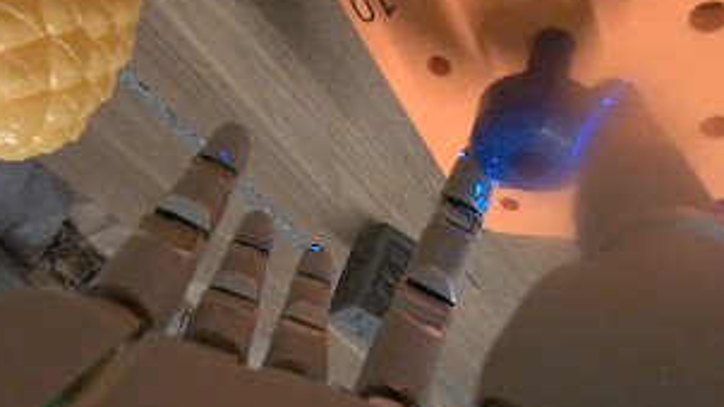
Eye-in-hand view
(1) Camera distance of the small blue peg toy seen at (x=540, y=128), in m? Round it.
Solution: 0.14
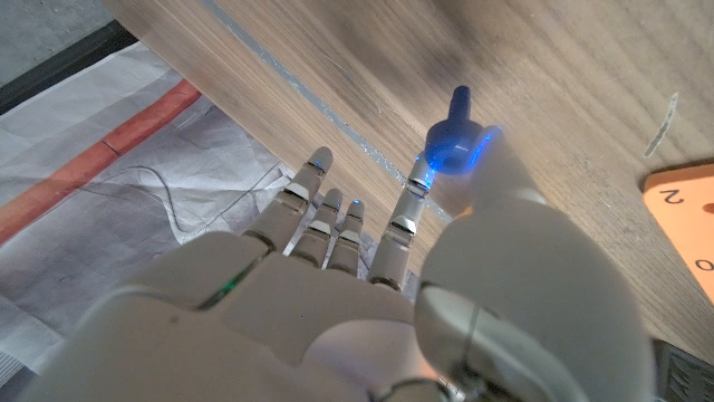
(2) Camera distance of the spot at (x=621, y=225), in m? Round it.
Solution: 0.18
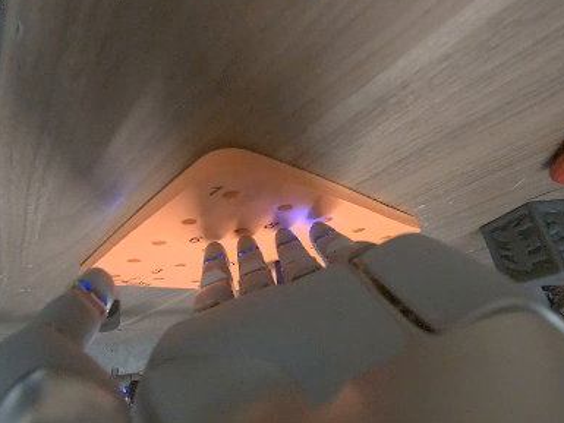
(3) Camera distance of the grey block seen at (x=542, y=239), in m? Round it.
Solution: 0.27
